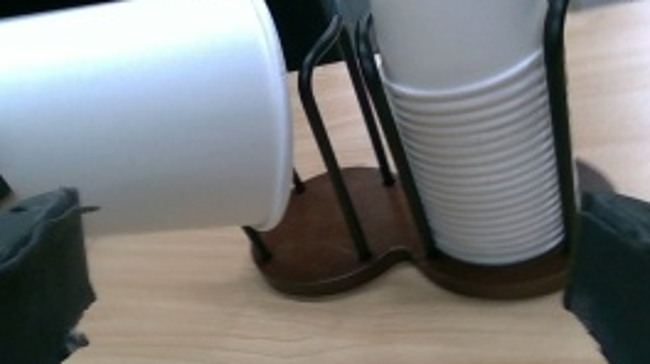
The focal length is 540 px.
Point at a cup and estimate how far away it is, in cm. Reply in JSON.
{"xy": [94, 109], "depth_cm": 12.3}
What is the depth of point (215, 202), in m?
0.143
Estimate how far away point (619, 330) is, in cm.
7.8
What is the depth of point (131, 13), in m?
0.134
